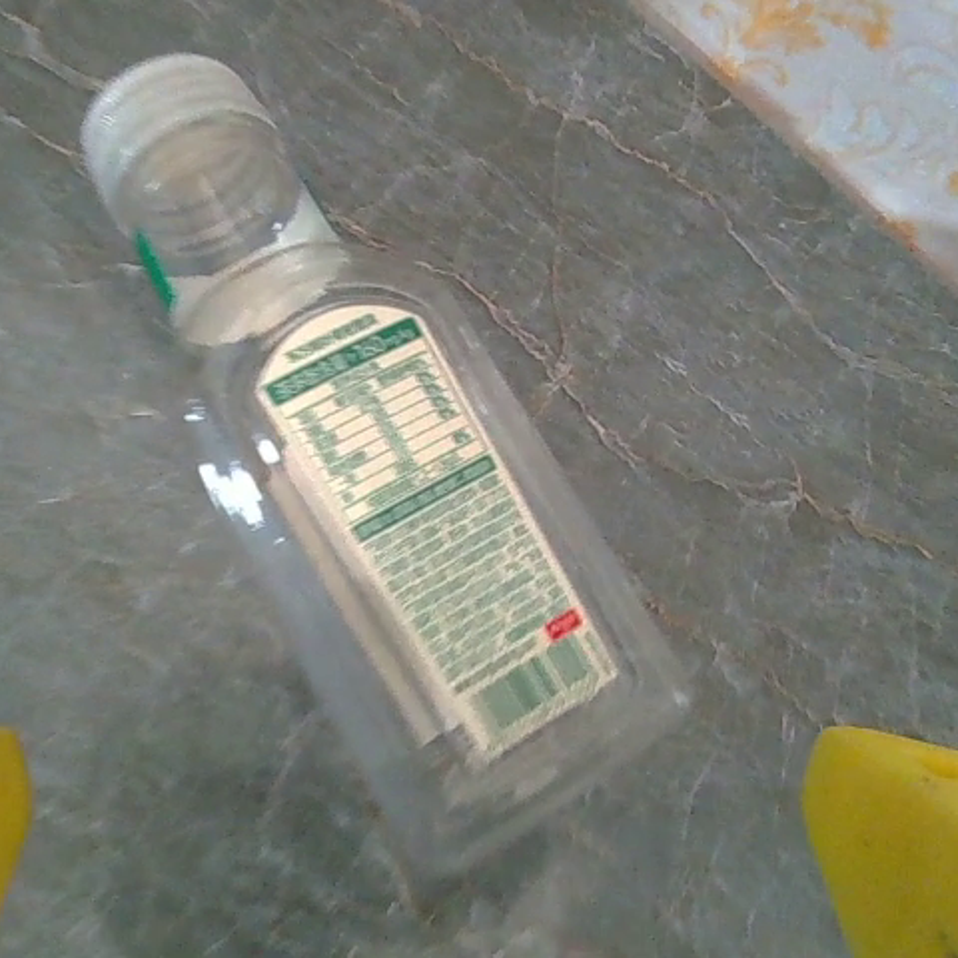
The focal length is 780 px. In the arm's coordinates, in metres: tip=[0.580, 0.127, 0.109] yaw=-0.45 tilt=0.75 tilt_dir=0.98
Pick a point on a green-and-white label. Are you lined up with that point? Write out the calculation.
Green-and-white label: pixel (392, 450)
Going straight down, the gripper lands at: (391, 751)
Offset right in the image ~ -0.001 m
Offset up in the image ~ 0.048 m
Image right, in the arm's axes = (cos(yaw), sin(yaw)) = (cos(-0.45), sin(-0.45)) = (0.900, -0.435)
Image up, in the arm's axes = (-sin(yaw), cos(yaw)) = (0.435, 0.900)
Move = offset right * image right + offset up * image up = -0.001 * (0.900, -0.435) + 0.048 * (0.435, 0.900) = (0.020, 0.044) m
Goal = tip + move = (0.580, 0.127) + (0.020, 0.044) = (0.600, 0.171) m
Distance to move = sqrt(0.020**2 + 0.044**2) = 0.048 m
Lined up (within 0.02 m)? 0.048 >= 0.02, so no
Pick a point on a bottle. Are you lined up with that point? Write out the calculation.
Bottle: pixel (483, 657)
Going straight down, the gripper lands at: (391, 751)
Offset right in the image ~ 0.014 m
Offset up in the image ~ 0.015 m
Image right, in the arm's axes = (cos(yaw), sin(yaw)) = (cos(-0.45), sin(-0.45)) = (0.900, -0.435)
Image up, in the arm's axes = (-sin(yaw), cos(yaw)) = (0.435, 0.900)
Move = offset right * image right + offset up * image up = 0.014 * (0.900, -0.435) + 0.015 * (0.435, 0.900) = (0.019, 0.007) m
Goal = tip + move = (0.580, 0.127) + (0.019, 0.007) = (0.599, 0.134) m
Distance to move = sqrt(0.019**2 + 0.007**2) = 0.02025 m
Lined up (within 0.02 m)? 0.02025 >= 0.02, so no
